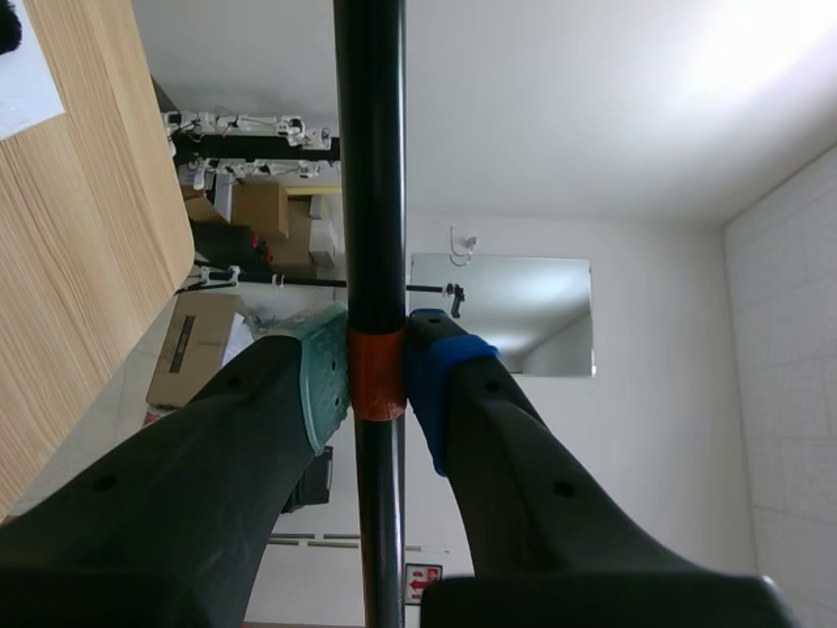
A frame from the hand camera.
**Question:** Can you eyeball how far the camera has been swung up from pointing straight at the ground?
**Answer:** 90 deg

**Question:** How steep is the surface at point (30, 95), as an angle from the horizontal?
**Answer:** 3 deg

